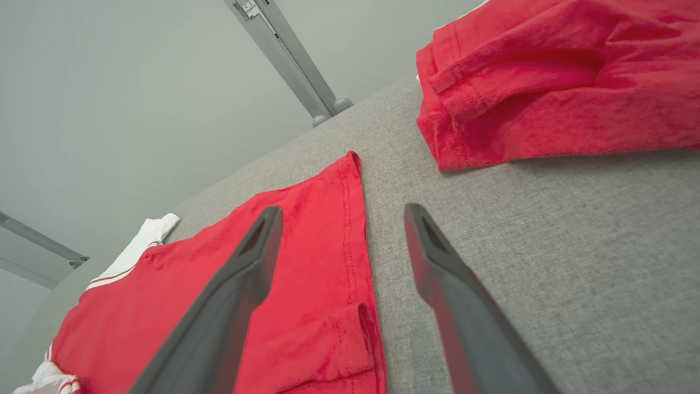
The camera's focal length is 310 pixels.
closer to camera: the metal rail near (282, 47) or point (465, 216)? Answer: point (465, 216)
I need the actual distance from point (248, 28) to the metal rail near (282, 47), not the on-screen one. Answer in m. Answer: 0.069 m
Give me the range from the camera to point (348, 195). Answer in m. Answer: 0.236 m
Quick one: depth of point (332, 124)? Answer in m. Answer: 0.355 m
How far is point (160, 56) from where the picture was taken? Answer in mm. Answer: 557 mm
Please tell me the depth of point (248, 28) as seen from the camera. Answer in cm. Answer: 54.3 cm
